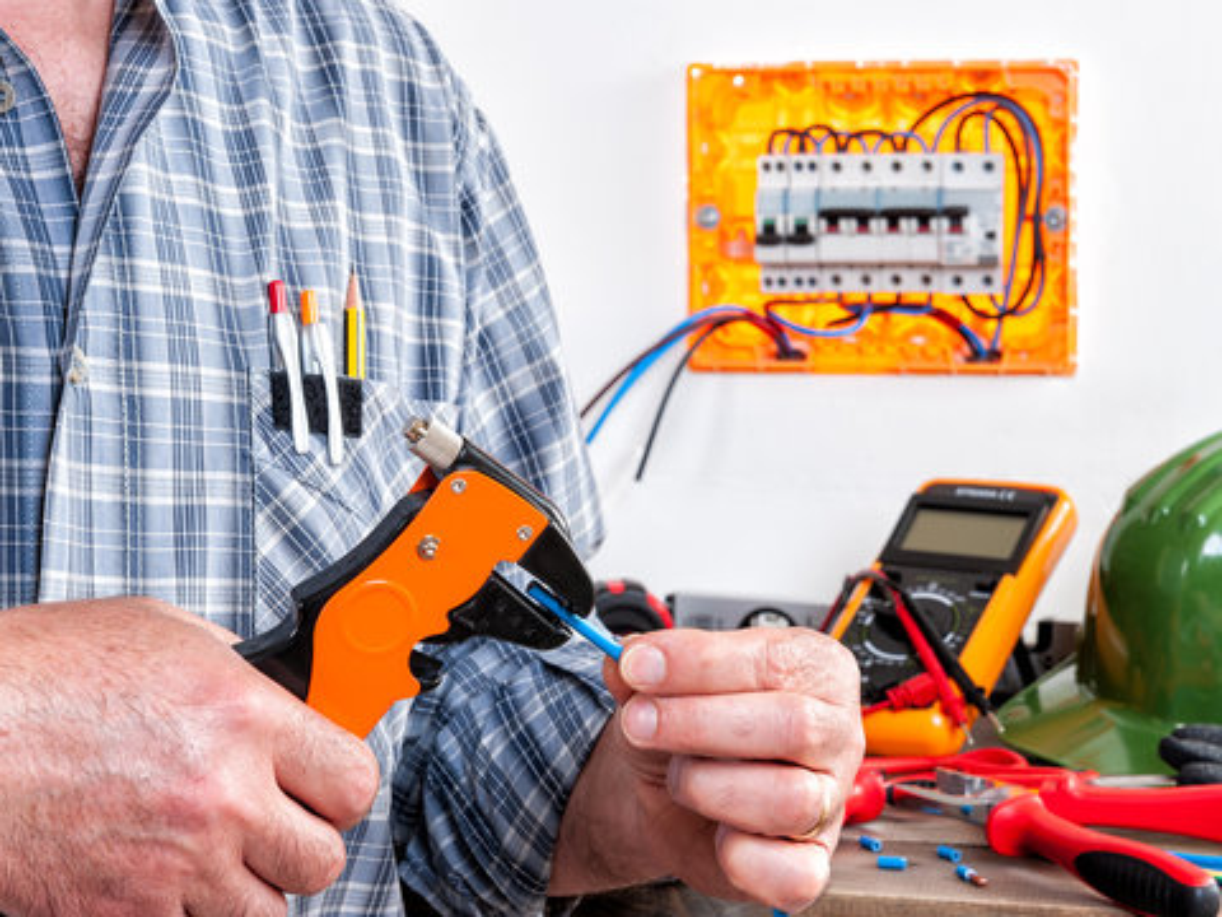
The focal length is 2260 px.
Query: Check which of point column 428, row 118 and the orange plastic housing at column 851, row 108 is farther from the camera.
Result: orange plastic housing at column 851, row 108
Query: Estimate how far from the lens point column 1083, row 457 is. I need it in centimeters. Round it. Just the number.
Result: 160
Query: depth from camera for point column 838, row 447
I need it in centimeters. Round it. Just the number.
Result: 163
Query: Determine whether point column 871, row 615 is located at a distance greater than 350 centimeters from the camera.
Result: nope
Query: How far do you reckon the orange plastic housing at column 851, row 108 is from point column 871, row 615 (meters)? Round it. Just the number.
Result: 0.40
